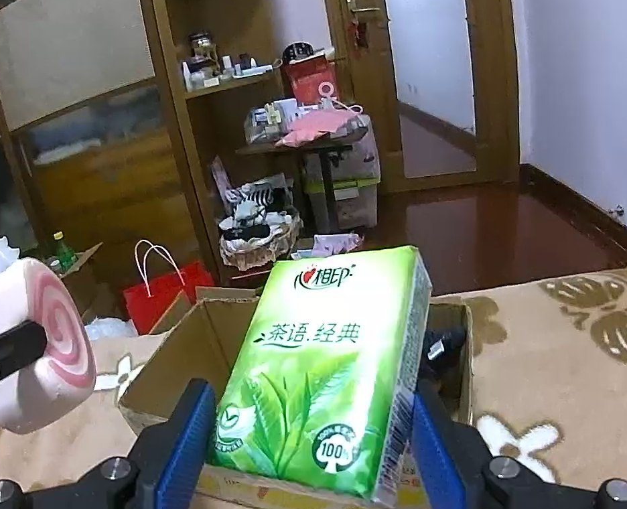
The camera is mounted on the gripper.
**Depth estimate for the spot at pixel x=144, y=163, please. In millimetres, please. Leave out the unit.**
1383

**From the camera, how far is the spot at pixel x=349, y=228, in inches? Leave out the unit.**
67.2

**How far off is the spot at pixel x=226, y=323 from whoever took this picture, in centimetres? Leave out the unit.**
37.9

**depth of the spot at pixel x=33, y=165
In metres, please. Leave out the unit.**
1.328

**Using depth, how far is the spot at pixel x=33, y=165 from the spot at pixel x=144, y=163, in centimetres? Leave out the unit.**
49.3

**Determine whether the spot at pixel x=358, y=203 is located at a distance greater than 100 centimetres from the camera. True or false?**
true

